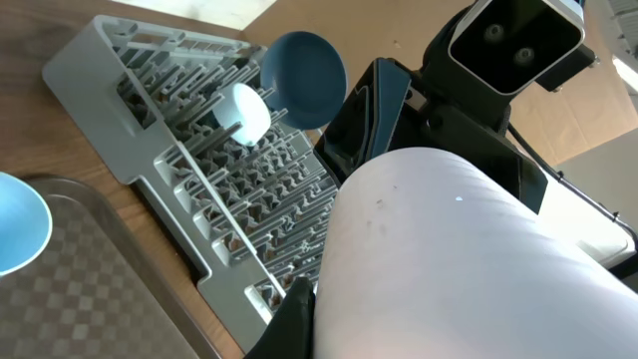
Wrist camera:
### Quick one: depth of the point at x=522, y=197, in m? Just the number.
0.165

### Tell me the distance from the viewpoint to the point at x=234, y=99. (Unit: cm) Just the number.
54.4

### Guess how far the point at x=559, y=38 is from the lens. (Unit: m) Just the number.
0.143

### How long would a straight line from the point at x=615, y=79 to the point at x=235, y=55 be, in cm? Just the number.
93.7

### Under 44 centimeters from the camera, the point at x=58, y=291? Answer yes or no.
yes

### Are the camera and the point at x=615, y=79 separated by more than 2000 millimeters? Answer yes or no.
no

